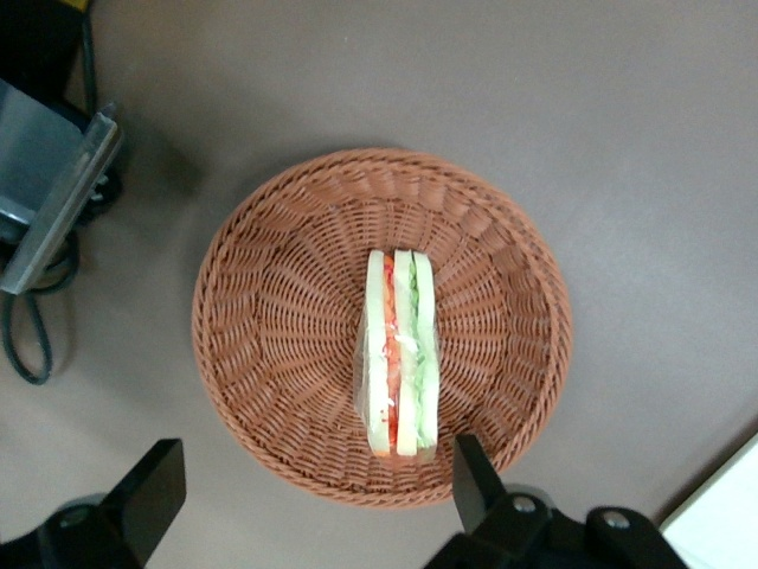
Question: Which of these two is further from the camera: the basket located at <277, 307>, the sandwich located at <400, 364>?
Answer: the basket

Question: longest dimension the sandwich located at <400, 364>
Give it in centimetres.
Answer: 14.7 cm

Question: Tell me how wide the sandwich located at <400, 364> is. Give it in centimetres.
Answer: 5.0 cm

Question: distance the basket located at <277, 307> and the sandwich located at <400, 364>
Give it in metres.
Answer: 0.138 m

